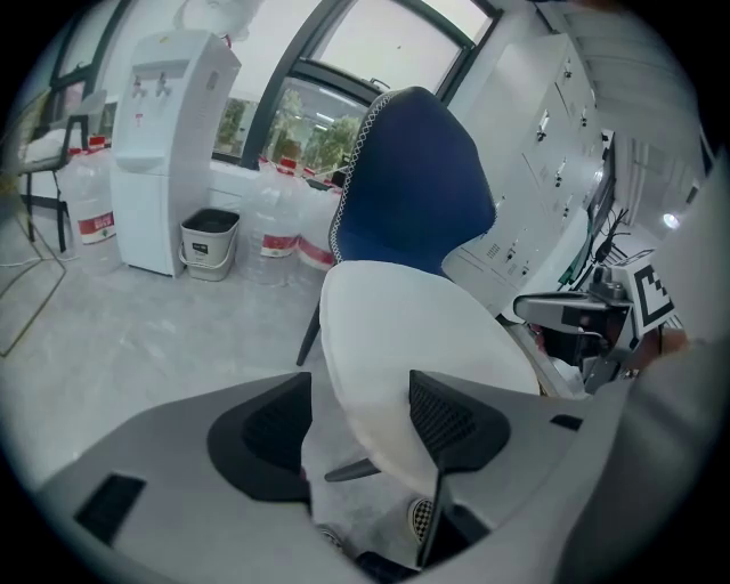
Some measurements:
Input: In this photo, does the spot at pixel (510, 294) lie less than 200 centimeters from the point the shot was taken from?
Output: Yes.
